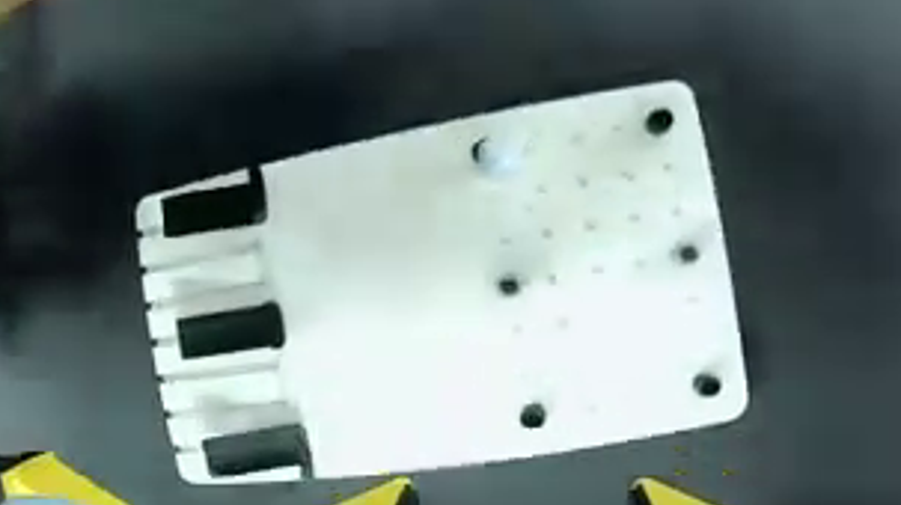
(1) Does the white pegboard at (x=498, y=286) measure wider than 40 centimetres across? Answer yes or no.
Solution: no
